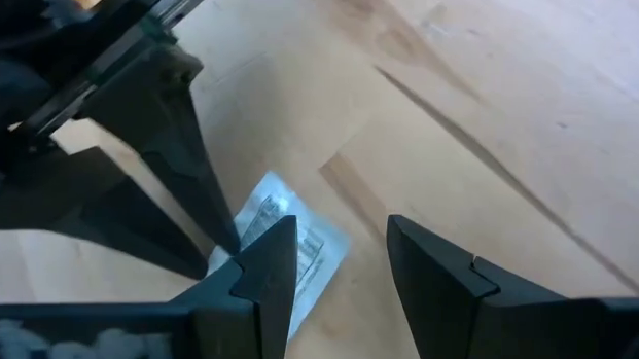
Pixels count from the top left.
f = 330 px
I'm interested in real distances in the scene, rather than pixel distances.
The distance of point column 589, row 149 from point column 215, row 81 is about 151 mm.
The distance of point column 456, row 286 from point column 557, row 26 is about 93 mm.
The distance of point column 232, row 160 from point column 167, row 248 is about 45 mm.
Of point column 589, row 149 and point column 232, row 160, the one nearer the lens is point column 589, row 149.
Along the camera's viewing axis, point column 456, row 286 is 67 mm out.
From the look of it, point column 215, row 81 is 165 mm from the camera.
